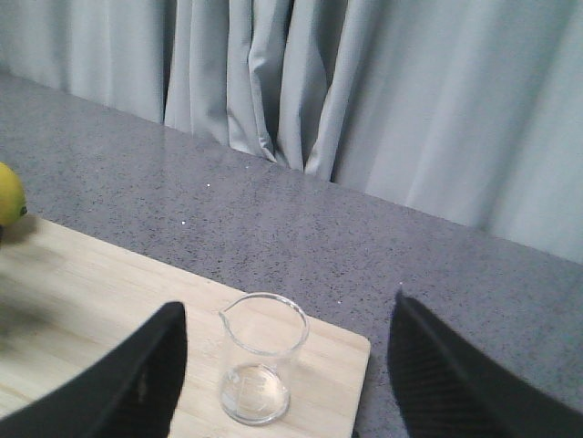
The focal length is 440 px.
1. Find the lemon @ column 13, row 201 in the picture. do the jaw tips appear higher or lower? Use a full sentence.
In the picture, the jaw tips appear lower than the lemon @ column 13, row 201.
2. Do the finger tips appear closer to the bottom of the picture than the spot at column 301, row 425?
No.
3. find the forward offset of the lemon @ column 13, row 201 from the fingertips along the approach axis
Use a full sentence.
Projected onto the approach axis, the distance from the fingertips to the lemon @ column 13, row 201 comes to 9.3 in.
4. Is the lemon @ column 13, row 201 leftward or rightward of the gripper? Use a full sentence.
Compared with the jaws, the lemon @ column 13, row 201 is off to the left.
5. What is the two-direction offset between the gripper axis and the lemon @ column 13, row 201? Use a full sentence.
To center the lemon @ column 13, row 201 on the tool axis, the gripper moves 8.5 in left and 1.8 in down.
